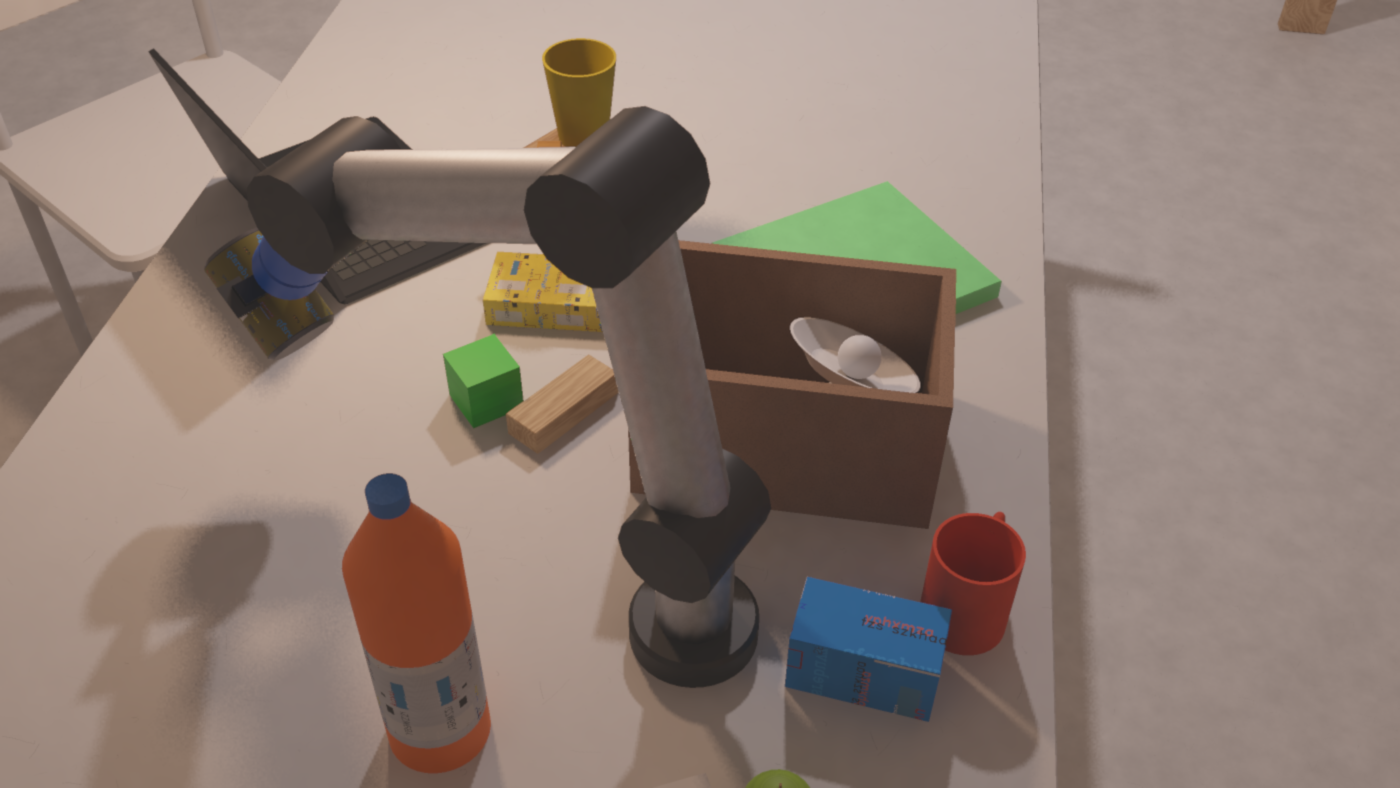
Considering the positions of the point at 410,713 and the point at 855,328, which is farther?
the point at 855,328

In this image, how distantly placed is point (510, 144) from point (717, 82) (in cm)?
32.1

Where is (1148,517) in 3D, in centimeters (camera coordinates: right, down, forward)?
(72.8, 20.0, 219.6)

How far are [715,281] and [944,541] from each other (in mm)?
368

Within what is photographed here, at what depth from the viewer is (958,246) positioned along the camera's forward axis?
1620 mm

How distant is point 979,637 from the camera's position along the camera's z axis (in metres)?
1.21

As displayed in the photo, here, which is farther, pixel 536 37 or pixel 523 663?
pixel 536 37

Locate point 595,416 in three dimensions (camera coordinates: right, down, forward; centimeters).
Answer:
(-11.2, 2.4, 144.4)

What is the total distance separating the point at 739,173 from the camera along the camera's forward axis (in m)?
1.77

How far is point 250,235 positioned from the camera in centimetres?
126.0

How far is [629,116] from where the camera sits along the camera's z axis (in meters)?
0.94

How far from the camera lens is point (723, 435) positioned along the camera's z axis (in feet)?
4.23

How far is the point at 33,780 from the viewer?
3.710ft

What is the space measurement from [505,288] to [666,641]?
20.26 inches

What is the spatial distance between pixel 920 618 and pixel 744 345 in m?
0.41

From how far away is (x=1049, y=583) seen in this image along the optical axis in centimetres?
129.2
